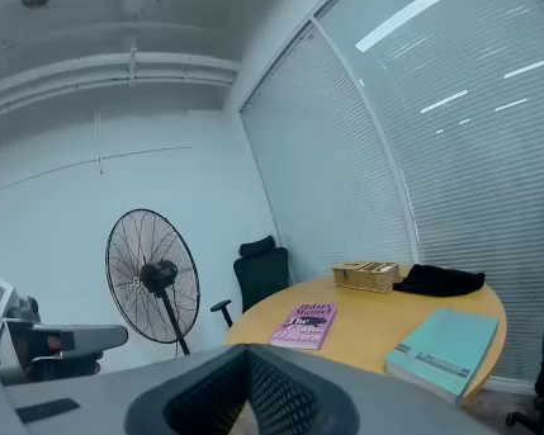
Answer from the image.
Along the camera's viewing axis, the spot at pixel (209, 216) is 1.62m out.
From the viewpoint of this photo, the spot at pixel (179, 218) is 1.48m away.
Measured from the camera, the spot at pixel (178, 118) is 1.70m away.
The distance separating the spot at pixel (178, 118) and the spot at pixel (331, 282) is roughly 1.96m.
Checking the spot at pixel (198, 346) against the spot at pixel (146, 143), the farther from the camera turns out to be the spot at pixel (146, 143).
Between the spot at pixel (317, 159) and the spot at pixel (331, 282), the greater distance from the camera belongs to the spot at pixel (317, 159).
